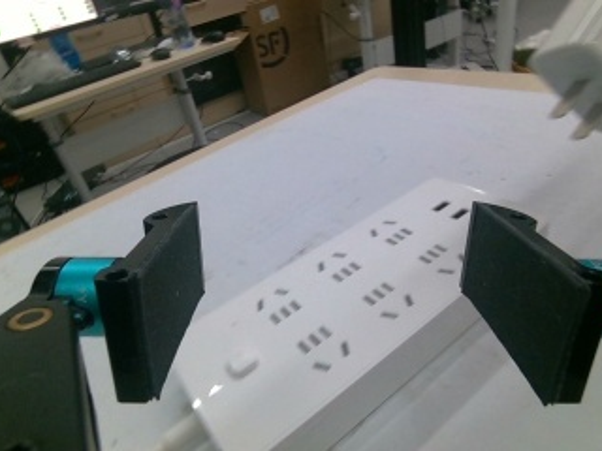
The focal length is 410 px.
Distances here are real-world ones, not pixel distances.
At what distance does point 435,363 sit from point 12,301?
32.0cm

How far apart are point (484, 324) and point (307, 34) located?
103.35 inches

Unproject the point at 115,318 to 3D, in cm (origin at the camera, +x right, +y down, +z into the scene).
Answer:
(-3.3, 1.7, 7.2)

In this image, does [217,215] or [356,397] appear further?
[217,215]

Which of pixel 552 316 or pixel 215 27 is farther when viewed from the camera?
pixel 215 27

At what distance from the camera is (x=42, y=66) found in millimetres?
1434

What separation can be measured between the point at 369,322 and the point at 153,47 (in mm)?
1669

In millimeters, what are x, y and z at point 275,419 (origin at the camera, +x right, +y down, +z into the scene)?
(-10, 78, 164)

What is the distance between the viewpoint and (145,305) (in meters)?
0.07

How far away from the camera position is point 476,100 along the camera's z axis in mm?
471

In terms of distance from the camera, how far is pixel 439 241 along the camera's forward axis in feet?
0.77

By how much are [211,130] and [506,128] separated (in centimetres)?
237.5

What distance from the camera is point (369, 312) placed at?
0.20m

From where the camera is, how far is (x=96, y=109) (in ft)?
7.01

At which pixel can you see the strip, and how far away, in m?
(350, 301), 0.209 m

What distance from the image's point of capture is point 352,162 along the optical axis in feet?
1.33

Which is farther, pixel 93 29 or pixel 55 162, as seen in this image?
pixel 55 162

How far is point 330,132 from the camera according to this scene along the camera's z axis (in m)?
0.48
